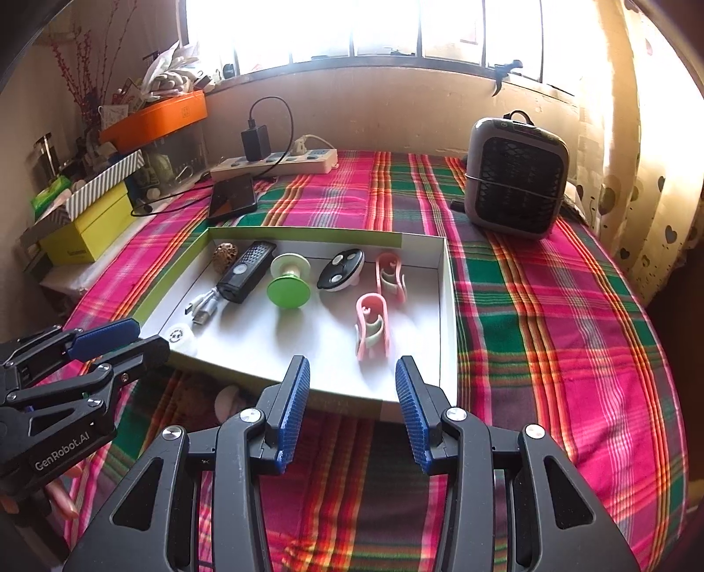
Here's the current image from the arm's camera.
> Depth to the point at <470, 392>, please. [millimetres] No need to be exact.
Approximately 157 mm.
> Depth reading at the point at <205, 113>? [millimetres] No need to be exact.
Around 472 mm.
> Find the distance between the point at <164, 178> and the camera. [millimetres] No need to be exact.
462 mm.
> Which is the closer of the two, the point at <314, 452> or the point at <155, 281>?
The point at <314, 452> is the nearer one.
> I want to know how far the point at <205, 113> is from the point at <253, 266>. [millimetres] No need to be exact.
About 548 mm, straight-line.
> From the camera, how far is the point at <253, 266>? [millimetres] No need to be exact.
Its depth is about 223 mm.
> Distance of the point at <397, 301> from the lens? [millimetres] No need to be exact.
214 mm.
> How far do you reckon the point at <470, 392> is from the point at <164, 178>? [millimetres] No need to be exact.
The distance is about 666 mm.
